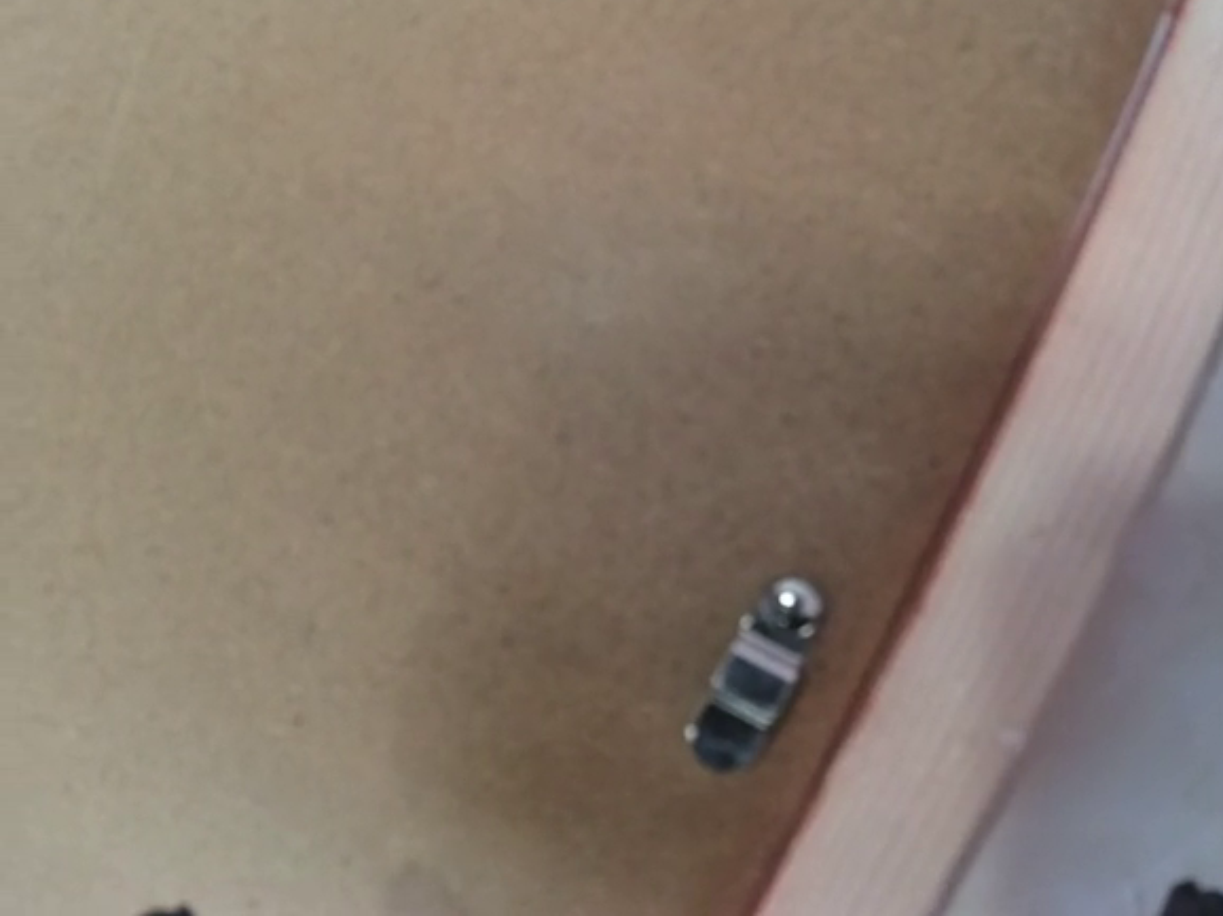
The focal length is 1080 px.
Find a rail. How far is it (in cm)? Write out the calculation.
Position in the image: (1101, 496)
Opposite edges: (1019, 391), (1165, 459)
Size in the image = √((1165 − 1019)² + (459 − 391)²) = 161 px
Physical size ≈ 1.8 cm
Distance = focal length × physical size / size in the image = 1080 × 1.8 / 161 = 12.1 cm
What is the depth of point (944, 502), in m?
0.12
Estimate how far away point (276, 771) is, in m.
0.13
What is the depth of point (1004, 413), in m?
0.12
